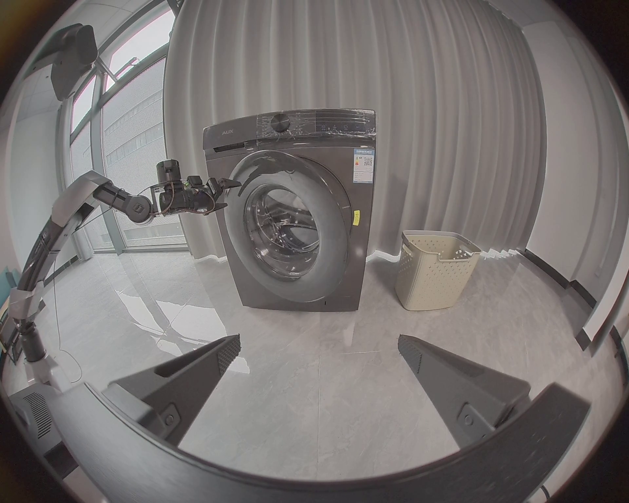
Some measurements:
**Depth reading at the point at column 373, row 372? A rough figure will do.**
Approx. 53 cm.

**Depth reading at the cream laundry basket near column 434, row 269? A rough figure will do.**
Approx. 65 cm.

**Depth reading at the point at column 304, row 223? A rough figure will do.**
Approx. 64 cm.

